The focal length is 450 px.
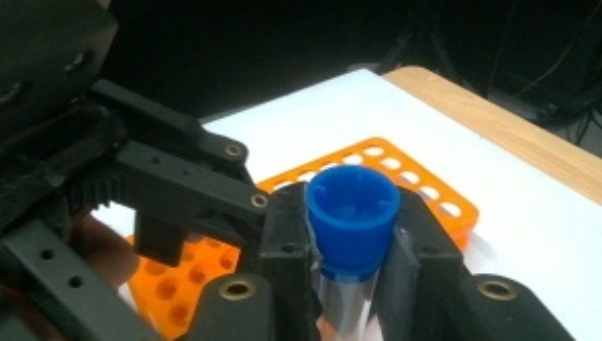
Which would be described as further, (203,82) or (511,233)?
(203,82)

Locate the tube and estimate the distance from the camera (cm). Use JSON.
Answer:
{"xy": [343, 315], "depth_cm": 8.9}

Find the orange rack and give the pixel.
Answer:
[421, 192]

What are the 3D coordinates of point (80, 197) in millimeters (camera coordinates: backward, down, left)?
(-135, 8, 68)

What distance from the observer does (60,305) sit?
0.320ft

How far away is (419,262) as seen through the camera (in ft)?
0.231

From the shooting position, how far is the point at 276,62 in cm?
139.3

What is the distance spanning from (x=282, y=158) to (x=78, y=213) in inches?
13.11

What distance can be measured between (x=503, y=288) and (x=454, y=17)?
5.190 ft

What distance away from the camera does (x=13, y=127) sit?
0.395 ft

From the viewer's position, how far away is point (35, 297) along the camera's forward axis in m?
0.100

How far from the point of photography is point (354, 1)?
144.5 cm

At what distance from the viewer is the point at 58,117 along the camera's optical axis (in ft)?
0.440

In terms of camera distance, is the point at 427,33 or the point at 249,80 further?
the point at 427,33

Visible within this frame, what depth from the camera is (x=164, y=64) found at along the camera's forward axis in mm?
1153

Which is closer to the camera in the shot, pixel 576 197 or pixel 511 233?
pixel 511 233

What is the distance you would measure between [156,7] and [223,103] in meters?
0.357

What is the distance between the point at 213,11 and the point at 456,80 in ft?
2.791

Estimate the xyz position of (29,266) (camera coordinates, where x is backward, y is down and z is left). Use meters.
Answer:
(-0.099, 0.022, 0.062)
